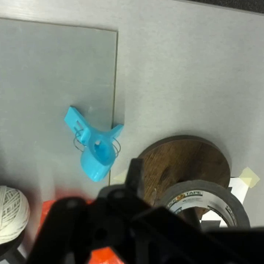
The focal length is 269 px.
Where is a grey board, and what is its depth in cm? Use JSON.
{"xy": [19, 73], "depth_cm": 32.7}
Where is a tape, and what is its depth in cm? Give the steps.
Position in the image: (235, 203)
Edge pixels: (165, 191), (245, 210)
Span in the image = √((245 - 165)² + (210 - 191)²) = 82 px
Real span ≈ 8.4 cm
Distance = focal length × real span / span in the image = 269 × 8.4 / 82 = 27.6 cm
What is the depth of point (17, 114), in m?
0.352
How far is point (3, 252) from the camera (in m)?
0.375
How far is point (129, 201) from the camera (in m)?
0.111
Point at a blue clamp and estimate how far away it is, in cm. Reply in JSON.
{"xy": [98, 149], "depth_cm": 30.2}
